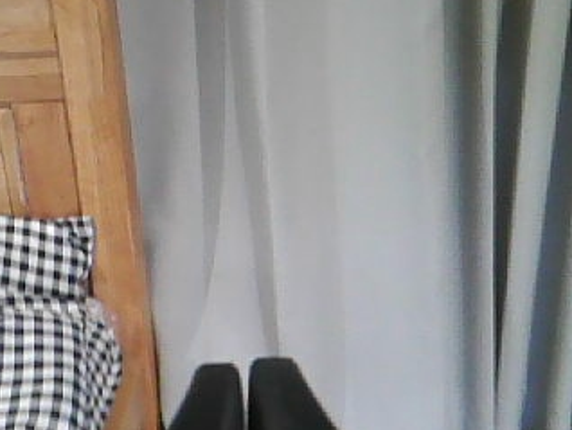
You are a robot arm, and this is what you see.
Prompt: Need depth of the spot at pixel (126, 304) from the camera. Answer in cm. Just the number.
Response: 107.7

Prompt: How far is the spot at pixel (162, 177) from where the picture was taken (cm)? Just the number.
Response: 113.3

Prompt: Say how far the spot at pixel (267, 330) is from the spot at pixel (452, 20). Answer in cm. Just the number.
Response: 45.7

